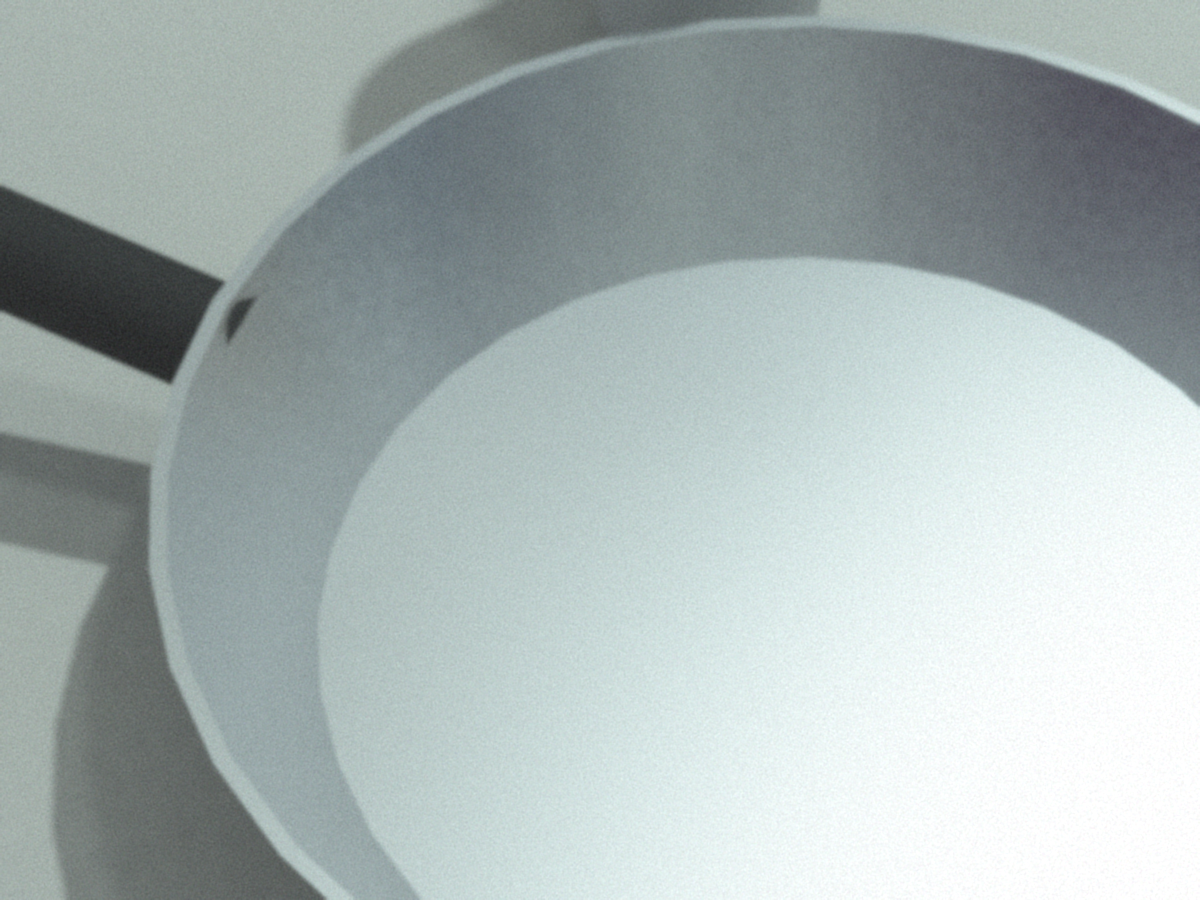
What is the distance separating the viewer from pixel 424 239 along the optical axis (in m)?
0.616

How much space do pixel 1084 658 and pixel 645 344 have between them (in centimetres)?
10.9

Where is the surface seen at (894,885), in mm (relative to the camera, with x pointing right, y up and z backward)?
(51, -75, -552)

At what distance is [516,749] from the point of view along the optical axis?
56.9 cm

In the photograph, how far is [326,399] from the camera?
0.600 meters

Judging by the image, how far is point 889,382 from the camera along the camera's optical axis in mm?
626

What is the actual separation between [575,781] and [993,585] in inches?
3.52

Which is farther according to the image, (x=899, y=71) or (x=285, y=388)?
(x=899, y=71)

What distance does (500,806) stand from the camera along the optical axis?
561 mm

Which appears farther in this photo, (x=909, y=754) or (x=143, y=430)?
(x=143, y=430)

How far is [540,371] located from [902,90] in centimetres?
9.1

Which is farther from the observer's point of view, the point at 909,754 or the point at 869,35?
the point at 869,35

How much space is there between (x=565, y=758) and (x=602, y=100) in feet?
0.451

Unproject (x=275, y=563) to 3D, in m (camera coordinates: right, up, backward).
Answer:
(-0.059, -0.021, -0.578)

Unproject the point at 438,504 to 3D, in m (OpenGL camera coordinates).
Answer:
(-0.030, -0.010, -0.604)

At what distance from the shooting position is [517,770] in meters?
0.566

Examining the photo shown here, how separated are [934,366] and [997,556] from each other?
0.157 feet

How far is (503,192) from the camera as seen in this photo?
2.048ft

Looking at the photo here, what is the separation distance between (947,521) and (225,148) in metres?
0.176

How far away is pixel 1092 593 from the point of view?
1.947 feet

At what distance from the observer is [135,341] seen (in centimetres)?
58.1
